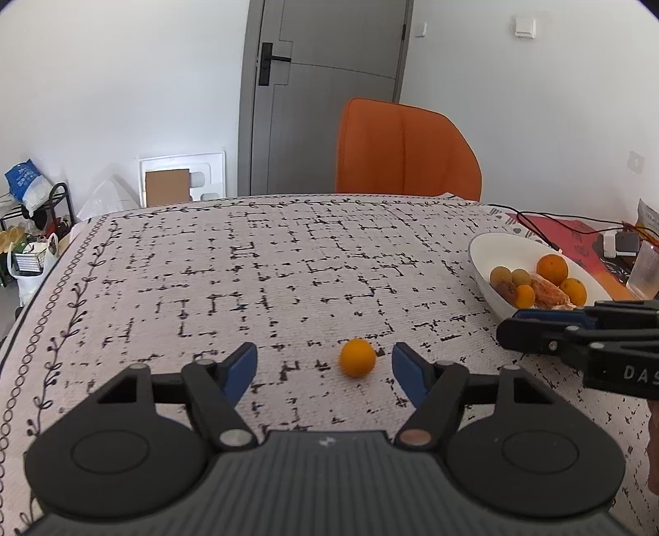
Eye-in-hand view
Input: Calculate the distance from the small orange at (x=358, y=357) to the surface at (x=432, y=205). Report lengths in m.
Output: 0.368
Input: State how much farther from the camera the surface at (x=165, y=210) is than the surface at (x=155, y=472). Report lengths in m.
Output: 0.318
Input: When you look at this photo, can you tell me which of the two, the surface at (x=114, y=193) or the small orange at (x=358, y=357), is positioned farther away from the camera that took it?
Output: surface at (x=114, y=193)
Input: How far are the surface at (x=374, y=448) and the surface at (x=295, y=97) from each other, in m?
Output: 1.625
